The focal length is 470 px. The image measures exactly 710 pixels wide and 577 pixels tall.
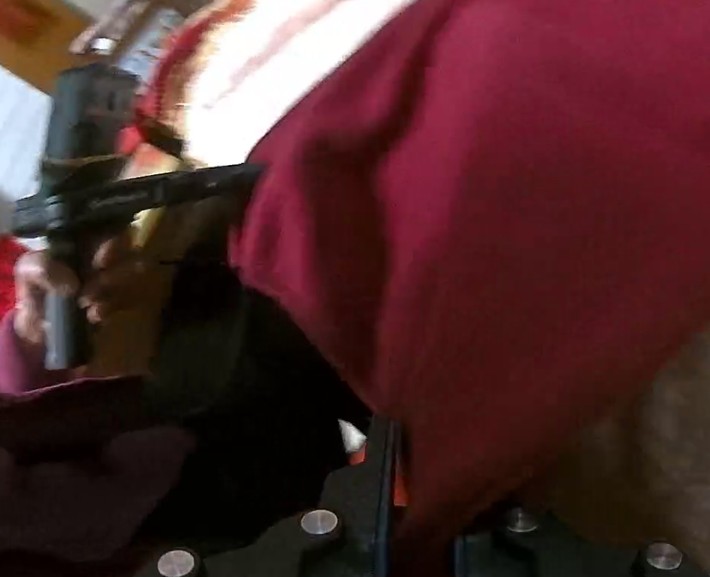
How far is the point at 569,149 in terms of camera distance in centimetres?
13.9

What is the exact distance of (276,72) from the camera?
50.2 cm

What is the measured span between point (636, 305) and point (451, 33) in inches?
7.55

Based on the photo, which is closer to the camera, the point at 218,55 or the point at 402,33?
the point at 402,33

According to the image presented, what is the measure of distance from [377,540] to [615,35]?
0.674 feet

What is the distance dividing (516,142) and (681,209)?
0.210ft

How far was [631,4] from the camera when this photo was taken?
160 millimetres

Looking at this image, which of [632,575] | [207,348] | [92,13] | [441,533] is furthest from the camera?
[92,13]

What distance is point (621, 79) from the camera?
141mm

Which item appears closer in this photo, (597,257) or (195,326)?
(597,257)

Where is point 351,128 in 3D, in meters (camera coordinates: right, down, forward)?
(-0.003, -0.083, 0.231)

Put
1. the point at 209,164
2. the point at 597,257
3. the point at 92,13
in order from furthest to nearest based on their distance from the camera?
the point at 92,13 → the point at 209,164 → the point at 597,257

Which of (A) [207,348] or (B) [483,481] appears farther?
(A) [207,348]

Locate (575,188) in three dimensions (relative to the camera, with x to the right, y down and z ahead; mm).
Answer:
(69, -33, 132)

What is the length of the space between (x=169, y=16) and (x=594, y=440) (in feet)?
5.689

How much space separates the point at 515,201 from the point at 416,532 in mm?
105

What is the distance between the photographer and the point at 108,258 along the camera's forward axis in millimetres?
266

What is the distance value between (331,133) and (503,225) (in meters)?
0.125

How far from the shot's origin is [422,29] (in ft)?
0.800

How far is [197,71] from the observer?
58.8cm

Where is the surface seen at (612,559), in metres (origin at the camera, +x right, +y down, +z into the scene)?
(0.044, 0.048, 0.062)

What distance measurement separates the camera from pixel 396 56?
0.242m

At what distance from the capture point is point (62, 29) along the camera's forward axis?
1.459 m
